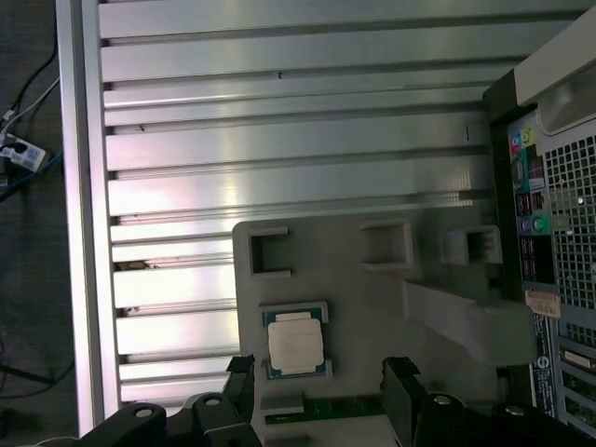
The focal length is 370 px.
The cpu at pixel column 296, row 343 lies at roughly 296 millimeters from the camera.
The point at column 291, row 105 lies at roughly 326 millimeters from the camera.
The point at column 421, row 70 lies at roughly 330 millimeters from the camera.
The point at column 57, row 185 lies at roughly 1124 millimeters from the camera.
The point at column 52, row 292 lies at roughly 1114 millimeters from the camera.
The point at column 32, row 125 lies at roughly 1140 millimeters from the camera.
